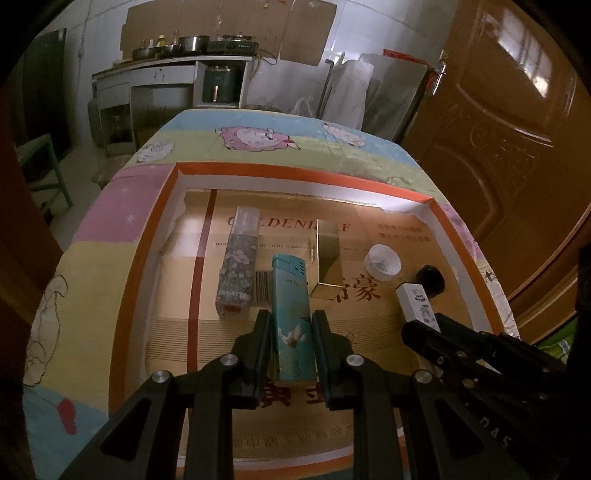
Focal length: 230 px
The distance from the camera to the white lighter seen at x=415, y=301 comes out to 5.9 in.
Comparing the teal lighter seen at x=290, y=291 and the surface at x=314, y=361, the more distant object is the teal lighter seen at x=290, y=291.
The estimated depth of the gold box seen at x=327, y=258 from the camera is 6.1 in.
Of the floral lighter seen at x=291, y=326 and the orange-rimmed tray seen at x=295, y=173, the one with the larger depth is the orange-rimmed tray.
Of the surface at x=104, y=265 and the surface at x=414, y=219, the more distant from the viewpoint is the surface at x=414, y=219.
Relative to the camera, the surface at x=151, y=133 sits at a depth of 49.0 in.
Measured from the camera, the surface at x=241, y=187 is 8.3 in away.
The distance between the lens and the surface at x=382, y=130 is 46.9 in.
